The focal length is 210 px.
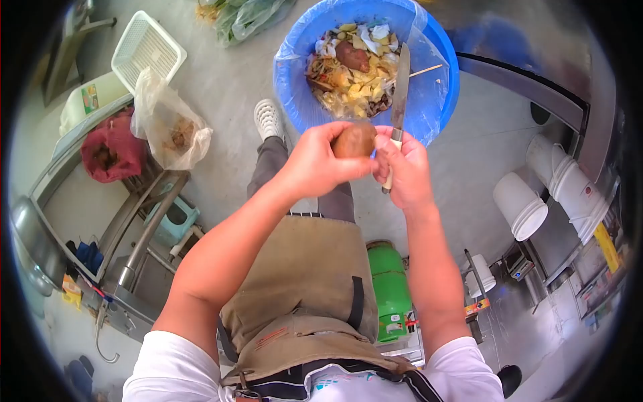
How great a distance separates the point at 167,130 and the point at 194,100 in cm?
18.4

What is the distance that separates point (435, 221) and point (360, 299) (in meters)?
0.259

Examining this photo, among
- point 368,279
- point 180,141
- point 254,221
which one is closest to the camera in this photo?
point 254,221

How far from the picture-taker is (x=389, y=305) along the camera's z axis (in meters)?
1.089

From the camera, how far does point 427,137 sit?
0.451 m

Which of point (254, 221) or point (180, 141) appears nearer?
point (254, 221)

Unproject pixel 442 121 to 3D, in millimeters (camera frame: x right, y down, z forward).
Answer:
(292, -181, 420)

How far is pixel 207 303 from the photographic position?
210 millimetres

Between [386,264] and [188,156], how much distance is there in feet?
3.966

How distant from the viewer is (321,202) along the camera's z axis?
0.637 metres

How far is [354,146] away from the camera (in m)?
0.249

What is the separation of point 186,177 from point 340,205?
841mm

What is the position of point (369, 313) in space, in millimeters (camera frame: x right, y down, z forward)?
(108, 270, 409)

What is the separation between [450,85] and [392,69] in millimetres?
193

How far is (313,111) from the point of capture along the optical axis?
50.7cm

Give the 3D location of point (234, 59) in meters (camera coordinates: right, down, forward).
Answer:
(-0.349, -0.538, 0.633)

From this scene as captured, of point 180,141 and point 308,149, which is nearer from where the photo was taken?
point 308,149

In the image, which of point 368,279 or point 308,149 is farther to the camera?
point 368,279

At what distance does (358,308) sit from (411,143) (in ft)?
1.141

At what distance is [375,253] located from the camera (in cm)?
125.3

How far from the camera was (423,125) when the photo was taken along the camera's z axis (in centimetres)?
46.5

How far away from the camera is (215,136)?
836 millimetres

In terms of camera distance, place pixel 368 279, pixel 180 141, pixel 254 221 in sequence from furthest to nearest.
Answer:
pixel 180 141
pixel 368 279
pixel 254 221
